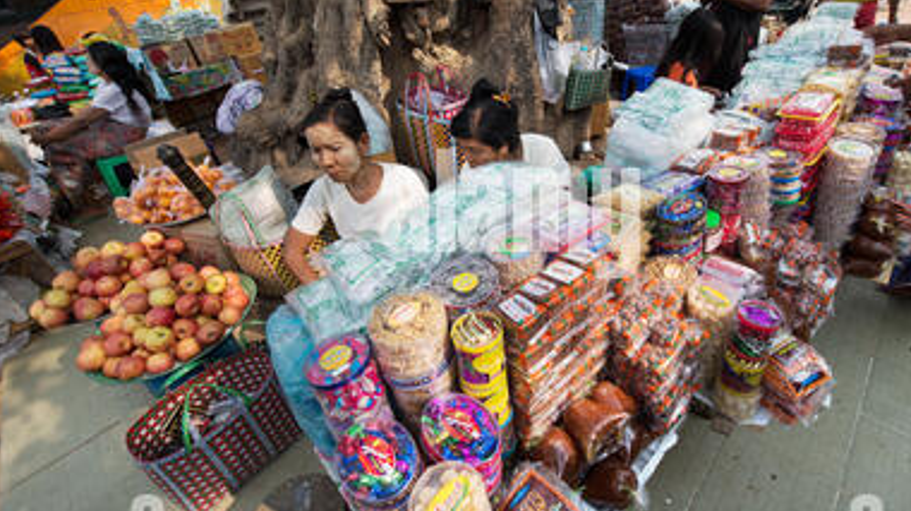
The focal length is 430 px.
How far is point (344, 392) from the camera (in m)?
1.308
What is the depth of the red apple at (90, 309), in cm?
250.2
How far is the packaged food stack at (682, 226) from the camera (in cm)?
200.8
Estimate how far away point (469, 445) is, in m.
1.303
